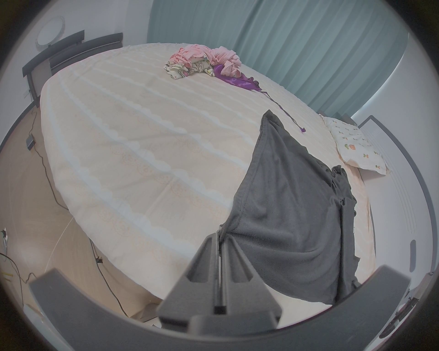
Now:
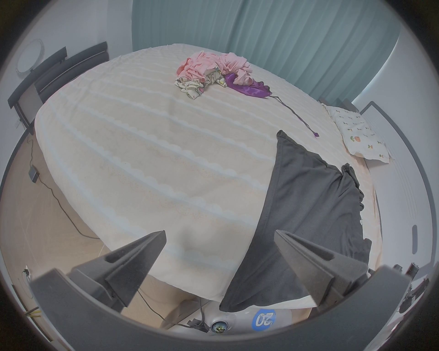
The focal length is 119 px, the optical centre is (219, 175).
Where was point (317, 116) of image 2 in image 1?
[309, 120]
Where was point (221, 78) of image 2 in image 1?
[210, 68]
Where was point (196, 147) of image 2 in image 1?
[156, 107]
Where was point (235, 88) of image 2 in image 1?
[222, 79]
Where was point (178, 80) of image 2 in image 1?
[167, 64]
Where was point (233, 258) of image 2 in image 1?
[147, 213]
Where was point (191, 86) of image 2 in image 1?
[174, 68]
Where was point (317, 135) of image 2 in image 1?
[304, 130]
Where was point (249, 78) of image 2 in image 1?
[237, 70]
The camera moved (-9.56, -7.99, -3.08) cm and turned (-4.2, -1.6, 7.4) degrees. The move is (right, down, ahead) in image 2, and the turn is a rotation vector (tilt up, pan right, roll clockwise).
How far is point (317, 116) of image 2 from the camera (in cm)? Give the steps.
Same point in image 1: (309, 120)
Lens distortion: too large to triangulate
Depth ~ 56.0 cm
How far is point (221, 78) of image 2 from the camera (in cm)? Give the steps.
Same point in image 1: (210, 68)
Lens distortion: too large to triangulate
Depth ~ 38.9 cm
